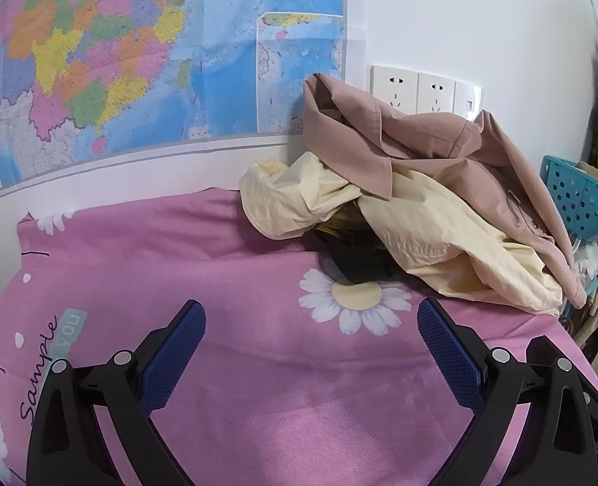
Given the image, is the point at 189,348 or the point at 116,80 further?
the point at 116,80

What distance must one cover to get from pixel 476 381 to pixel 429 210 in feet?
0.725

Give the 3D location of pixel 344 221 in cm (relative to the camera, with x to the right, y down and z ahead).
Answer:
(5.8, -2.7, 33.8)

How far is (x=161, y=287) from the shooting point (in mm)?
333

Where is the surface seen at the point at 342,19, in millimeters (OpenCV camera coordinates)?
(61, -328, 285)

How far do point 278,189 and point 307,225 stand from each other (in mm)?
56

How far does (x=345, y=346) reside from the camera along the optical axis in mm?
269

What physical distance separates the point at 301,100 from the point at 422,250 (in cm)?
27.2

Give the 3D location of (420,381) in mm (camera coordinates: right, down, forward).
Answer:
(122, 144, 225)

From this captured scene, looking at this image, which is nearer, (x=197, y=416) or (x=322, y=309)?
(x=197, y=416)

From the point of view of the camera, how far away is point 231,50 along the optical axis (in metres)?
0.293

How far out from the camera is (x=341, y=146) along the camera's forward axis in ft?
0.958

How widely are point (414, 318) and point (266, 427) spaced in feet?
0.687

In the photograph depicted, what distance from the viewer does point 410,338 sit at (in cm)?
27.1

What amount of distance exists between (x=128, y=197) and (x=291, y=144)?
0.297 metres

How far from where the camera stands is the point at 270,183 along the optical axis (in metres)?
0.325

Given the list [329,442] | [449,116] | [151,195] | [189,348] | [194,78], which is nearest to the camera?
[189,348]

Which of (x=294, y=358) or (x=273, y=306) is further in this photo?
(x=273, y=306)

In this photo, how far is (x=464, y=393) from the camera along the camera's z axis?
0.209 feet

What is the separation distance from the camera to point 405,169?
28.6 centimetres

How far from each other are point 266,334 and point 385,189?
21.3cm

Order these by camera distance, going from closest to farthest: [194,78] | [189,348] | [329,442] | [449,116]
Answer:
[189,348] < [329,442] < [449,116] < [194,78]

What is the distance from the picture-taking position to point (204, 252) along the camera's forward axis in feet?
1.396
